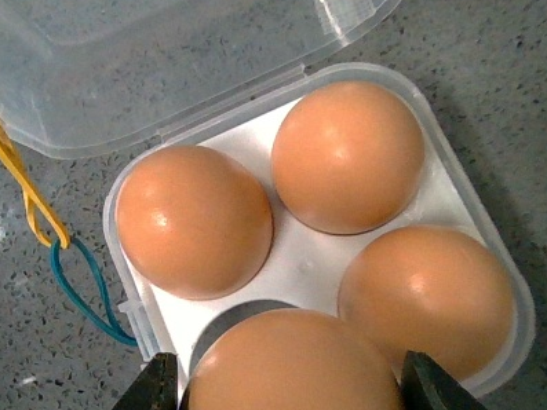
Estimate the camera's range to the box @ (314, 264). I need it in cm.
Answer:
15.2 centimetres.
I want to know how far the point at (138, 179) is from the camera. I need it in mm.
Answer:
134 millimetres.
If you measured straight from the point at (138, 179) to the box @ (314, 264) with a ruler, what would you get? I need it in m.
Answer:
0.053 metres.
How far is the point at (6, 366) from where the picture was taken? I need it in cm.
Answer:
18.0 centimetres.
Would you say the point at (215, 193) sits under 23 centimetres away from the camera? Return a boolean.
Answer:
True
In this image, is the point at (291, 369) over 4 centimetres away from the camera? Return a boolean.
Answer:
True
